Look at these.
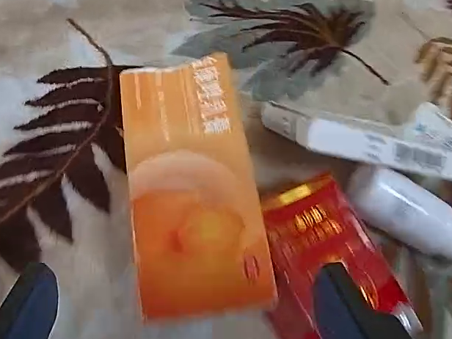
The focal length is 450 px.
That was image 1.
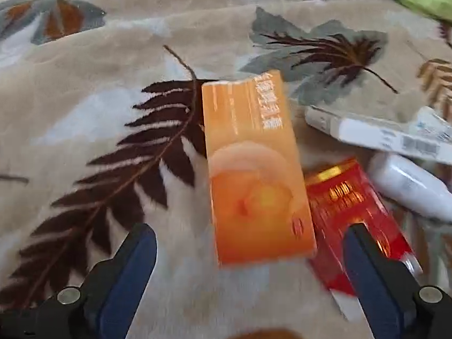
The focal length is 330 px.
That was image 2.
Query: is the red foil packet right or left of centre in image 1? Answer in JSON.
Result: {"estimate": "right"}
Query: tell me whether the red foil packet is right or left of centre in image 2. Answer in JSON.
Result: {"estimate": "right"}
